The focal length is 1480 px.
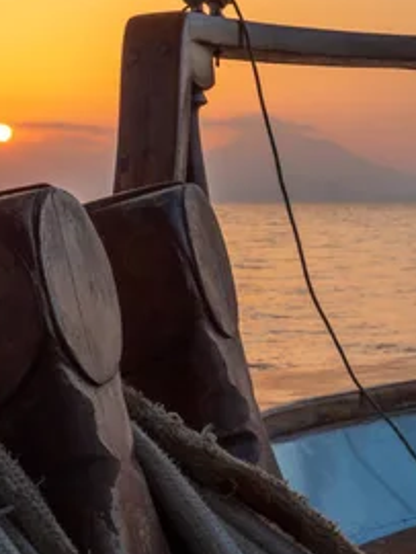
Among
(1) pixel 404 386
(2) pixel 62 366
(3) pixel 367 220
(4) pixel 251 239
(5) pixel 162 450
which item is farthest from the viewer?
(3) pixel 367 220

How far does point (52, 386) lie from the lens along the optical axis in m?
1.11

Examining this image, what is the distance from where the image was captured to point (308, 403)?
3.29m

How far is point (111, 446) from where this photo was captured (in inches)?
45.8

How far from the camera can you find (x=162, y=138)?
2.82m

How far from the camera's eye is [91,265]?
1.19m

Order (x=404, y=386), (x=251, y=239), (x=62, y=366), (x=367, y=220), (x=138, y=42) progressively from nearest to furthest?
(x=62, y=366) < (x=138, y=42) < (x=404, y=386) < (x=251, y=239) < (x=367, y=220)

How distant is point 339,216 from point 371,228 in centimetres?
1336

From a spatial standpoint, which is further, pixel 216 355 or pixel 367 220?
pixel 367 220

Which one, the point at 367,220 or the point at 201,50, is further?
the point at 367,220

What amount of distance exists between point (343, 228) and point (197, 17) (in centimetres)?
4293

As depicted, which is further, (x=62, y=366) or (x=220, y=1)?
(x=220, y=1)

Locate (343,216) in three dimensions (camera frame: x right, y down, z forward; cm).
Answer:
(519, -233, 5736)

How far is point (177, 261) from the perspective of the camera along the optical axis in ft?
4.76

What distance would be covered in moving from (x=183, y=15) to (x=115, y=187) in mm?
373

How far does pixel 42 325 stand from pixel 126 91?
1826 mm

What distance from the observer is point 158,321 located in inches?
58.0

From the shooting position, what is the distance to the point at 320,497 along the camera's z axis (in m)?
3.19

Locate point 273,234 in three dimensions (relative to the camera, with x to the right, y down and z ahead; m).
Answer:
(1.74, -1.12, 39.68)

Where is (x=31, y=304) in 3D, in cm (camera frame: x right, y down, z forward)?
(-13, 2, 109)

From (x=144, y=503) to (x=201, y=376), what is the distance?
28 centimetres

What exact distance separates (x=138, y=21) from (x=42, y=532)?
1918 millimetres

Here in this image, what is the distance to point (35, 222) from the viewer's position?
110 centimetres
